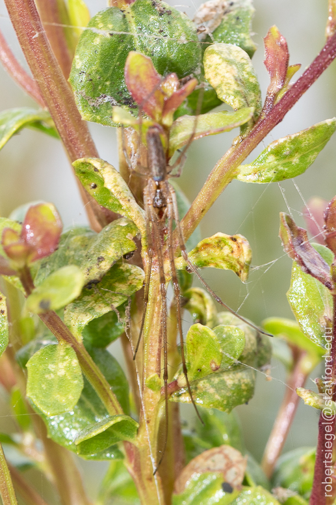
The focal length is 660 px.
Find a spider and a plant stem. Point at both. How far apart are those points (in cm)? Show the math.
Spider: at (163, 241), depth ≈ 6.0 cm
Plant stem: at (78, 350), depth ≈ 5.9 cm
Offset in the image plane ≈ 1.2 cm
Depth offset = 6.0 − 5.9 = 0.1 cm
Straight-line distance = √(offset in the image plane² + depth offset²) = √(1.2² + 0.1²) = 1.2 cm
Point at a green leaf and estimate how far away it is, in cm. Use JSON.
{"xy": [90, 407], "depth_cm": 7.0}
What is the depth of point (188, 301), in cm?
7.5
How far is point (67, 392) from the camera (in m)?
0.06
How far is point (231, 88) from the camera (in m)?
0.06
